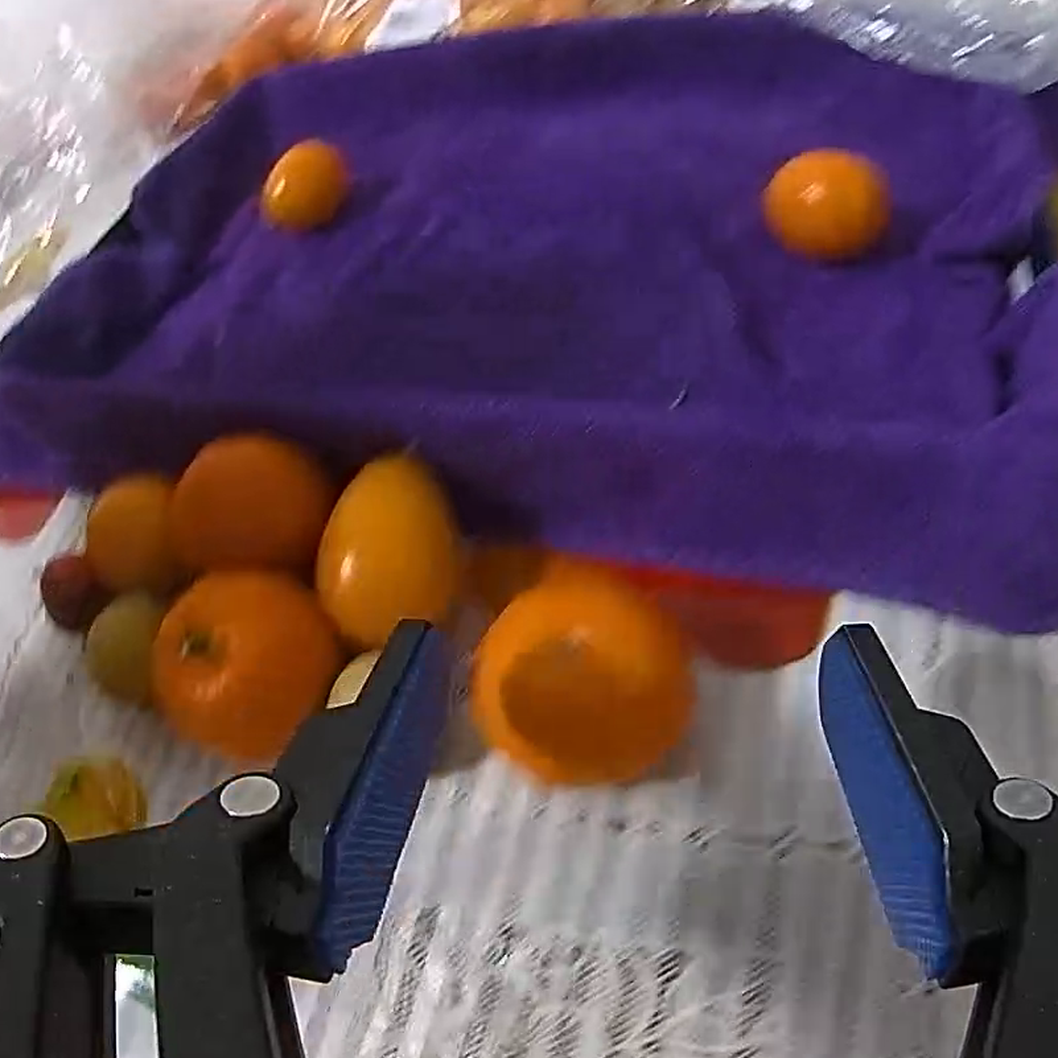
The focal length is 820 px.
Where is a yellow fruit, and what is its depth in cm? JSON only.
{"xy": [388, 550], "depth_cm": 15.9}
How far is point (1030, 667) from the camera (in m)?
0.145
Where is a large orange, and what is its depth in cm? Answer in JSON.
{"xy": [581, 683], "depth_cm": 13.7}
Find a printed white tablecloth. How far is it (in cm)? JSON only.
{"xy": [748, 987], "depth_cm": 11.7}
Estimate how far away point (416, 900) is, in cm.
13.6
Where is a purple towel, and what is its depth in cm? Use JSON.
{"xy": [617, 313], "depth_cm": 22.5}
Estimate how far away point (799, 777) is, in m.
0.141
